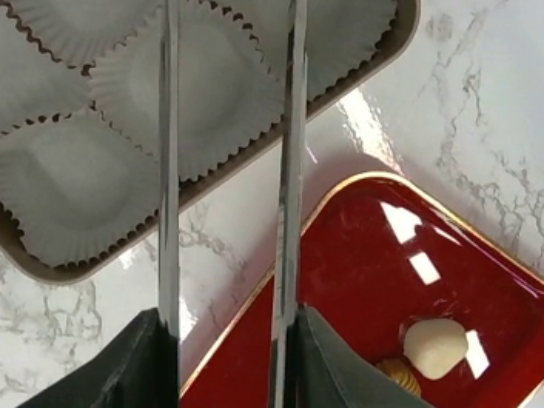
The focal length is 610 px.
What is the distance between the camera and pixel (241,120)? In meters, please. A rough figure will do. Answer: That's 0.27 meters.
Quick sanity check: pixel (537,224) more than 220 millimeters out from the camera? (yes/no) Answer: Yes
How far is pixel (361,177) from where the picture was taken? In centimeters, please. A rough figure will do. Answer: 28 centimeters or so.
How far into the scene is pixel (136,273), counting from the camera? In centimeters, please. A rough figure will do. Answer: It's about 30 centimeters away.
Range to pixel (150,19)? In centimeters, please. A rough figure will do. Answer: Around 24 centimeters.
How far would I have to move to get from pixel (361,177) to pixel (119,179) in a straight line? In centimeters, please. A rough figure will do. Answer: Roughly 11 centimeters in a straight line.
